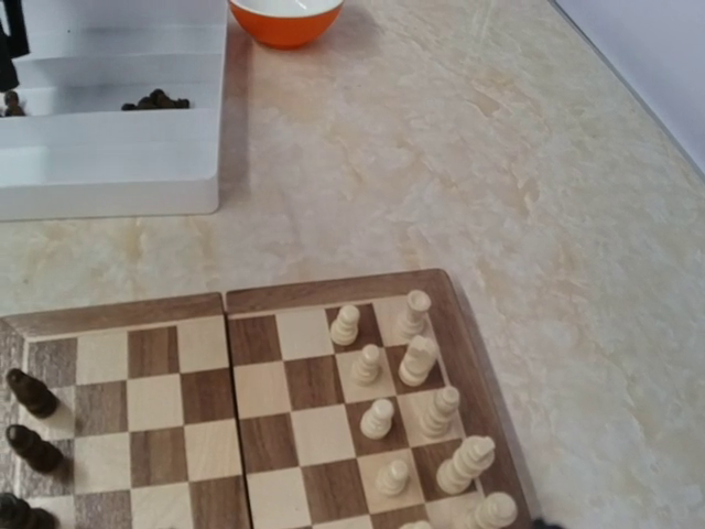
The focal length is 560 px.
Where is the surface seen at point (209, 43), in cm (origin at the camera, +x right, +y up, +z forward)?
(-13.5, 21.8, 52.5)

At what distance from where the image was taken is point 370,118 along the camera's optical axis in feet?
1.590

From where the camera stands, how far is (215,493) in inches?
10.50

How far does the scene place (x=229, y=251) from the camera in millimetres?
385

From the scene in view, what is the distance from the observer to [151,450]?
0.275 meters

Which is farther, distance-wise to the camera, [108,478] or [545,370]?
[545,370]

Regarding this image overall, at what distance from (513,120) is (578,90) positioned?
0.367ft

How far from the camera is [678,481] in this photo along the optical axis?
31.8 cm

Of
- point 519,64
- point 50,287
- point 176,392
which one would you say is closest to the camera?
point 176,392

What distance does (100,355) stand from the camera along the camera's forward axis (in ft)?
0.992

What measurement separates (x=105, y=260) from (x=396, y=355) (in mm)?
208

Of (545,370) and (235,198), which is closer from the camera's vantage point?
(545,370)

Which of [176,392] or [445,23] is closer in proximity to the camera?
[176,392]

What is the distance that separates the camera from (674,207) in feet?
1.536

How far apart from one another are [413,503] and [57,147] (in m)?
0.378

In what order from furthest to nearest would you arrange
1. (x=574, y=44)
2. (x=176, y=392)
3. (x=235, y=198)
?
(x=574, y=44), (x=235, y=198), (x=176, y=392)

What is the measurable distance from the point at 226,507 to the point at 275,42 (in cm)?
41.2

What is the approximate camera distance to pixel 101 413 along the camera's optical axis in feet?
0.928

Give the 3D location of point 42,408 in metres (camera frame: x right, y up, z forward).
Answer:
(-0.161, -0.076, 0.270)

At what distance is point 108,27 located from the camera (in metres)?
0.530

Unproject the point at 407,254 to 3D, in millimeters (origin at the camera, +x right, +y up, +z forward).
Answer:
(43, 8, 401)

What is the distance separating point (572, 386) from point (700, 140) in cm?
34.7

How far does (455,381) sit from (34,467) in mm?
233
